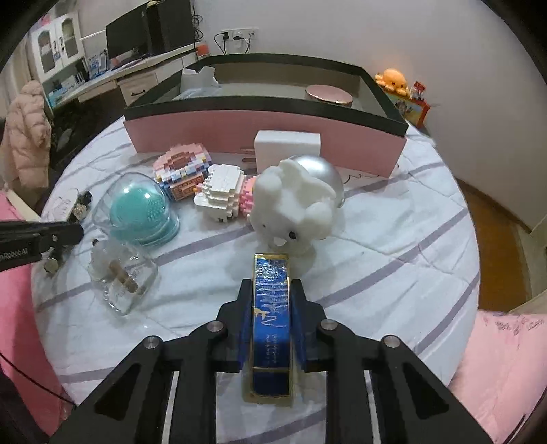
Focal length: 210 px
From the camera's point of view, is the spot at pixel (x=250, y=243) more than 27 centimetres away?
Nope.
If you measured straight from the round rose-gold tin @ (x=328, y=93) to the white cube @ (x=288, y=147) with a ruler, what would you get?
7.7 centimetres.
distance the spot at pixel (x=98, y=176) and the spot at pixel (x=219, y=225)
18.4 centimetres.
From the camera, how far is the white cube @ (x=288, y=147)?
14.5 centimetres.
Please tell me the depth of the round rose-gold tin @ (x=328, y=93) as seen from the camera.
15.6 centimetres.
